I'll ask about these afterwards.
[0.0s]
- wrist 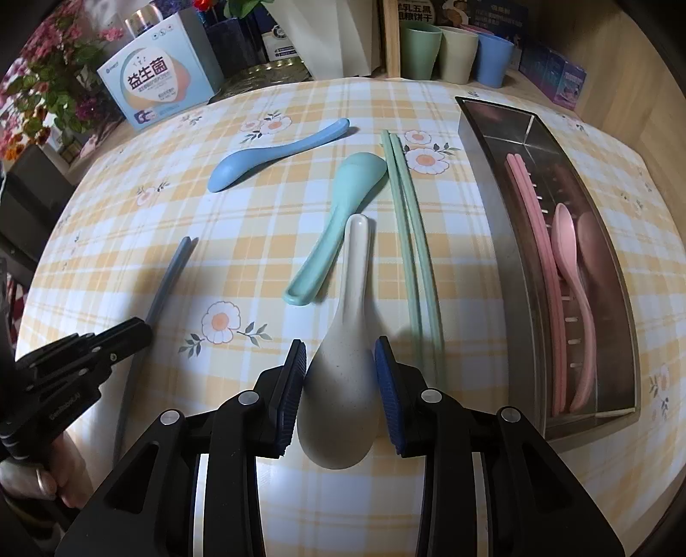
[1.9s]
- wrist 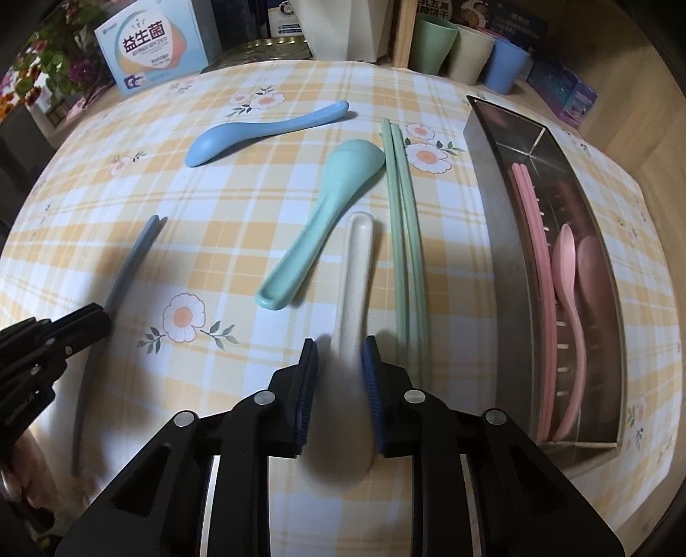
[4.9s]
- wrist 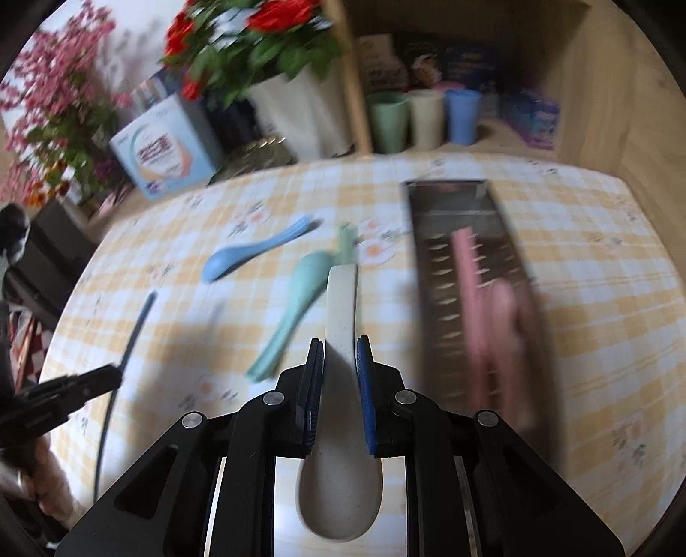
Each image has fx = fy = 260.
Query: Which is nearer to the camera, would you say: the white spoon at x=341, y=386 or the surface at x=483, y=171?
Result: the white spoon at x=341, y=386
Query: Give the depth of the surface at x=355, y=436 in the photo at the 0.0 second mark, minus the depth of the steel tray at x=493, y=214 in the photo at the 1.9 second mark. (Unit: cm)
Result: -4.1cm
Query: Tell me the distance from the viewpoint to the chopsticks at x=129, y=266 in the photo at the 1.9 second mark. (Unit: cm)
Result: 14.1cm
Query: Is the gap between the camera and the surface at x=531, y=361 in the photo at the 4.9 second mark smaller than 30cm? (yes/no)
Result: yes
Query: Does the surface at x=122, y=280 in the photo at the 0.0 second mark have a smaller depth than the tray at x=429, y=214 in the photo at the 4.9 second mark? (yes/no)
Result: yes
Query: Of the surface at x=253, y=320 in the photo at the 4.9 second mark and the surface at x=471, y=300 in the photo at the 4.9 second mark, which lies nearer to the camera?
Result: the surface at x=471, y=300 in the photo at the 4.9 second mark
